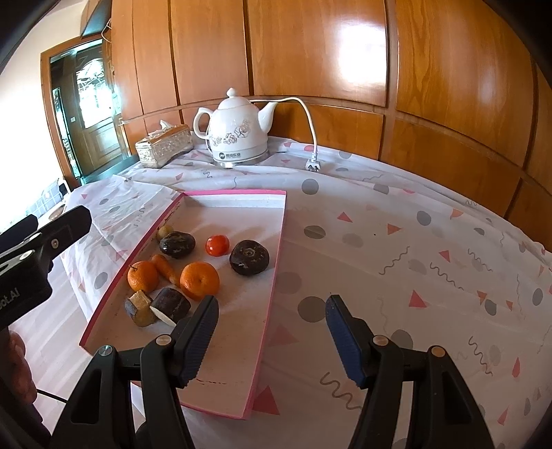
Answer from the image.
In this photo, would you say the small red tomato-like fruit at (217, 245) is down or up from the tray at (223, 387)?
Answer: Up.
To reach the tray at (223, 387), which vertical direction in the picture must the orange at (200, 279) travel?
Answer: Down.
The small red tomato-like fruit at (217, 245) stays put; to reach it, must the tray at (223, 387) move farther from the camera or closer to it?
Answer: Farther.
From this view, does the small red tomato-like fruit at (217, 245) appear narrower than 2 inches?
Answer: Yes.
